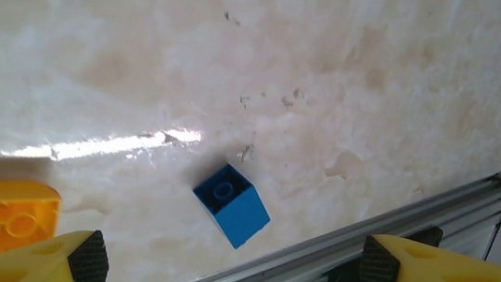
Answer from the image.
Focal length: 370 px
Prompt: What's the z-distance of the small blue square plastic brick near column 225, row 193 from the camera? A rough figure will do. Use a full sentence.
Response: The z-distance from the camera to the small blue square plastic brick near column 225, row 193 is 0.24 m.

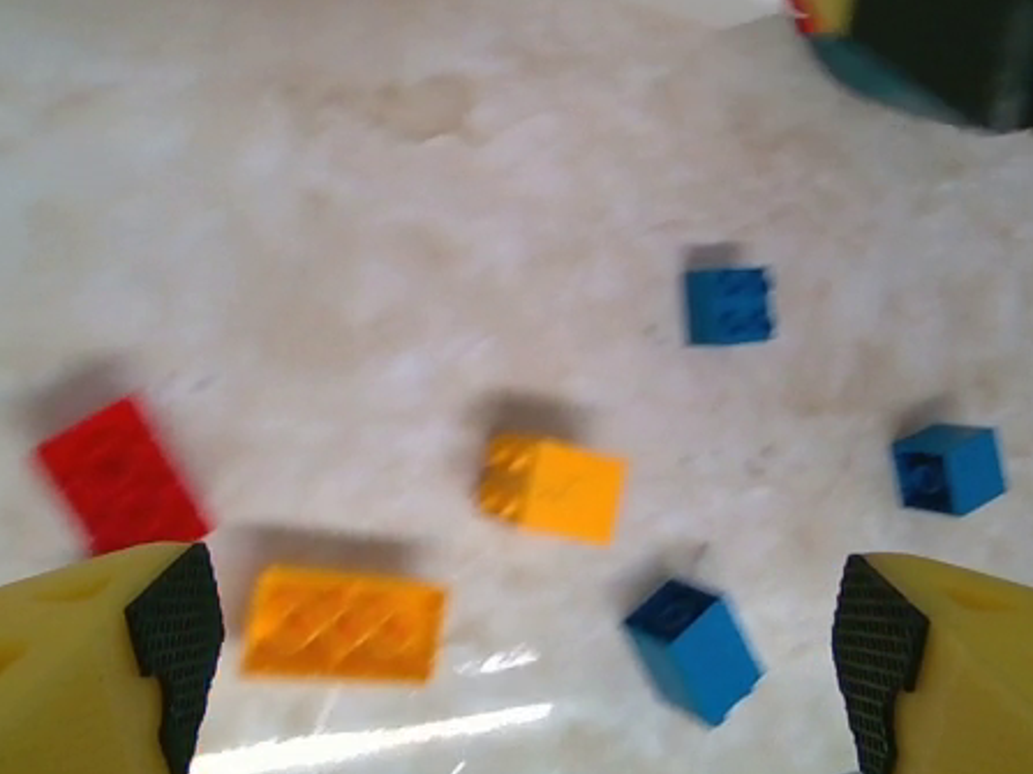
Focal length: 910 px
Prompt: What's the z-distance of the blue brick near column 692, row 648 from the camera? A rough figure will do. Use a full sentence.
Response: The z-distance from the camera to the blue brick near column 692, row 648 is 0.33 m.

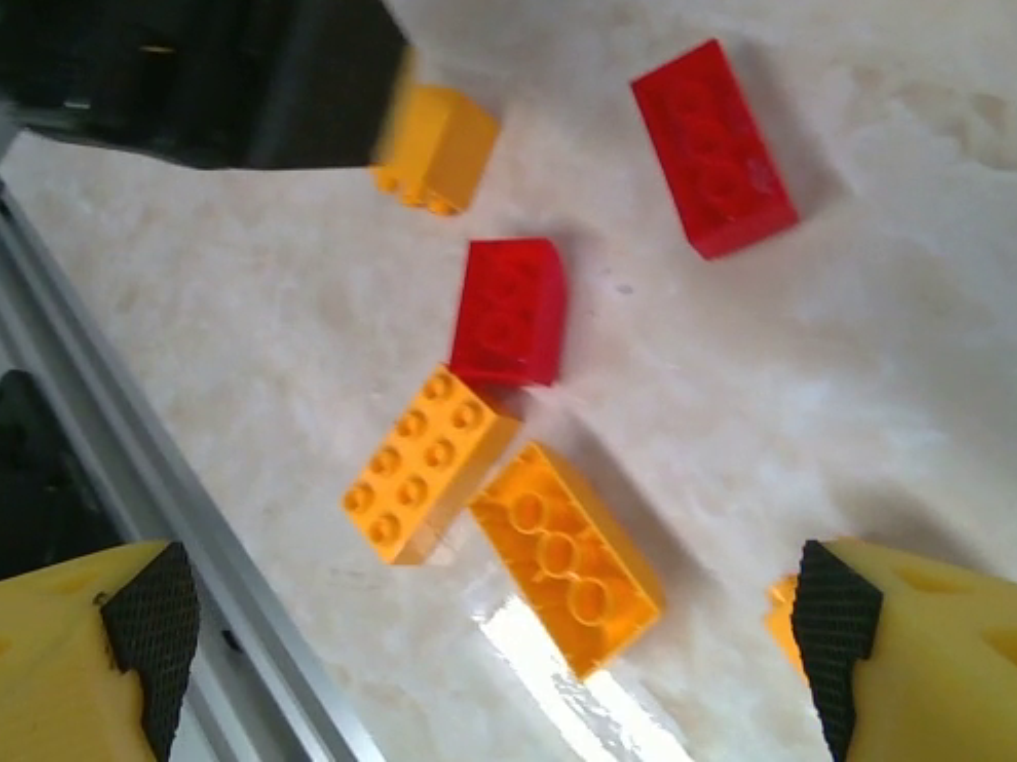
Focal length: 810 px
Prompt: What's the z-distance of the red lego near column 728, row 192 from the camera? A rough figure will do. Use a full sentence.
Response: The z-distance from the camera to the red lego near column 728, row 192 is 0.24 m.

